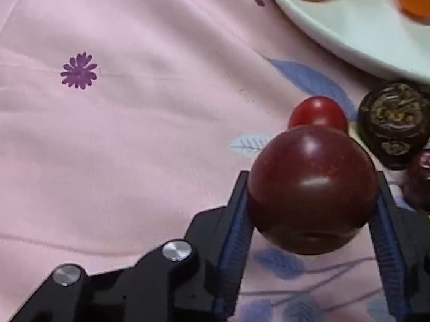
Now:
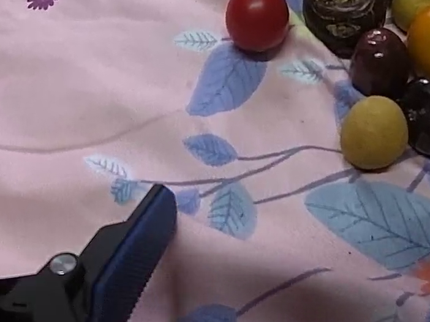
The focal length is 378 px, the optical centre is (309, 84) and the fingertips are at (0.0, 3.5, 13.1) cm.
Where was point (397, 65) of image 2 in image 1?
out of view
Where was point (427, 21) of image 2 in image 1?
out of view
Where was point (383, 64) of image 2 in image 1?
out of view
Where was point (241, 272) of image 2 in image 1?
out of view
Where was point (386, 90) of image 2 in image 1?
out of view
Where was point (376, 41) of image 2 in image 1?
[429, 165]
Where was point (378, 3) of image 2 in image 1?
[428, 122]
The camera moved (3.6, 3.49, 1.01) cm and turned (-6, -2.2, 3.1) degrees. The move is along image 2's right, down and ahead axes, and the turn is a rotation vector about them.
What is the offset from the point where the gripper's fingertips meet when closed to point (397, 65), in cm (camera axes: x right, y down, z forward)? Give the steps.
In image 1: out of view, so can't triangulate
Estimated depth ~ 15.4 cm
Right of the camera = (x - centre x) * depth / focal length = (397 - 309) * 15.4 / 378 = 3.6 cm
Down from the camera = (y - centre y) * depth / focal length = (65 - 84) * 15.4 / 378 = -0.8 cm
From the fingertips = (right, down, depth) - fingertips = (3.6, -0.8, 15.4) - (0.0, 3.5, 13.1) = (3.6, -4.3, 2.3) cm
Between the fingers? no
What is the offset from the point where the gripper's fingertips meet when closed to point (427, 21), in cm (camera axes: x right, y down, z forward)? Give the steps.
In image 1: out of view, so can't triangulate
Estimated depth ~ 16.4 cm
Right of the camera ~ 5.4 cm
Down from the camera ~ -2.9 cm
From the fingertips = (right, down, depth) - fingertips = (5.4, -2.9, 16.4) - (0.0, 3.5, 13.1) = (5.4, -6.4, 3.3) cm
Between the fingers? no
